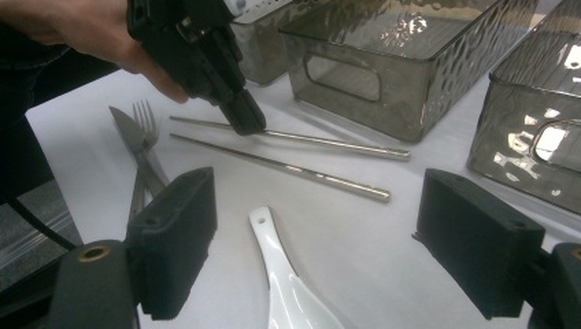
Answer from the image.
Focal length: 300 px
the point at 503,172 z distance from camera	0.20 meters.
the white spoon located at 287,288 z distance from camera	0.18 meters.
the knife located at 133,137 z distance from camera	0.32 meters.
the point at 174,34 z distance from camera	0.20 meters.
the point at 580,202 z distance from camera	0.18 meters.
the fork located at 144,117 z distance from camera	0.37 meters.
